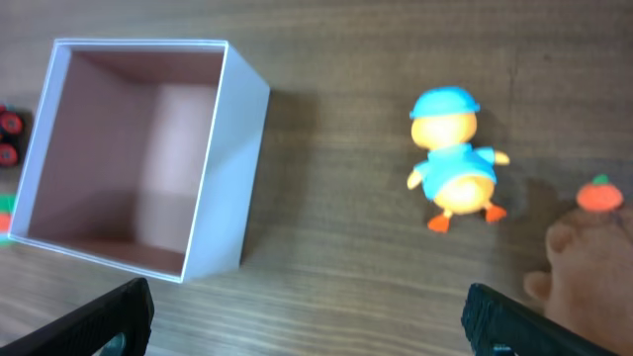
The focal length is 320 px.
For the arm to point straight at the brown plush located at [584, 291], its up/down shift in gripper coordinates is 8 centimetres down.
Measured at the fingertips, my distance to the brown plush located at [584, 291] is 20 centimetres.
